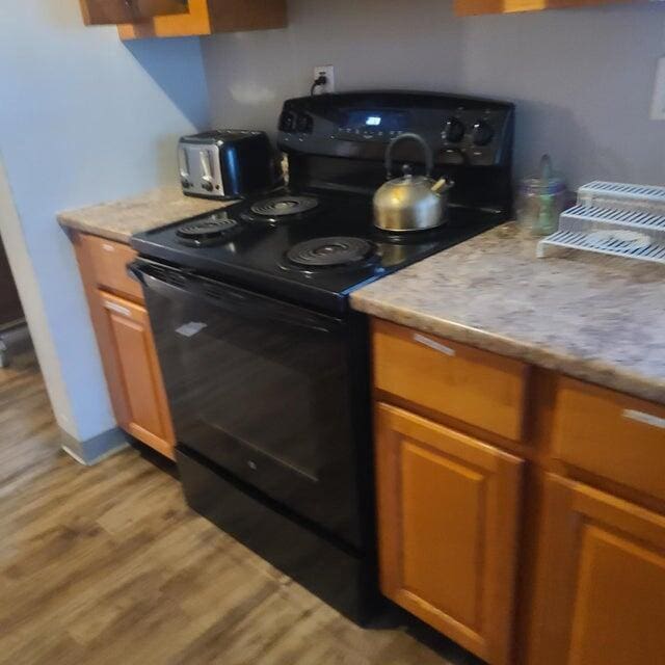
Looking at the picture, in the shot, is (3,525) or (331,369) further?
(3,525)

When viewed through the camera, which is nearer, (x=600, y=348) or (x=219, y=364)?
(x=600, y=348)

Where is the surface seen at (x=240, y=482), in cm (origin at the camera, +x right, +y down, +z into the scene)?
(-25, 41, 186)

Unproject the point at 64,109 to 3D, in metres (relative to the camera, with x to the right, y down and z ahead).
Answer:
(-0.79, -0.66, 2.01)

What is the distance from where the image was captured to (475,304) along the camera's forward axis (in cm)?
122

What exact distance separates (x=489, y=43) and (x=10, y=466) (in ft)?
6.72

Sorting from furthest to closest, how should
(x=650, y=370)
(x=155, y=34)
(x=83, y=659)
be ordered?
(x=155, y=34) > (x=83, y=659) > (x=650, y=370)

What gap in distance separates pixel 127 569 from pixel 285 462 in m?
0.63

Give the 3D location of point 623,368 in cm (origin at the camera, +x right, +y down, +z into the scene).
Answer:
(42, 5, 98)

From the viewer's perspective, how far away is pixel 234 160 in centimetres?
203

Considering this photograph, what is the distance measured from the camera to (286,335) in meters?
1.45

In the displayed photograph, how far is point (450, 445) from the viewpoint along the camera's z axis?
1.29 meters

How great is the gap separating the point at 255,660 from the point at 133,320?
100cm

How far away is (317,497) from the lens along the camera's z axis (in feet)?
5.21

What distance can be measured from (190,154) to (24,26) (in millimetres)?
551

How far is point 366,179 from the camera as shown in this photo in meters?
1.91

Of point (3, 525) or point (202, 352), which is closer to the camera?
point (202, 352)

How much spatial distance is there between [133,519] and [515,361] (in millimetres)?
1440

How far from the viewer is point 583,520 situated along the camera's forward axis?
1145 millimetres

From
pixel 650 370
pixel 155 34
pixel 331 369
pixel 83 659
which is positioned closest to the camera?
pixel 650 370

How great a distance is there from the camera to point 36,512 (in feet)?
7.07

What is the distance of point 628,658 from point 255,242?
1.14 metres

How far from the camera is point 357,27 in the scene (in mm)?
1847
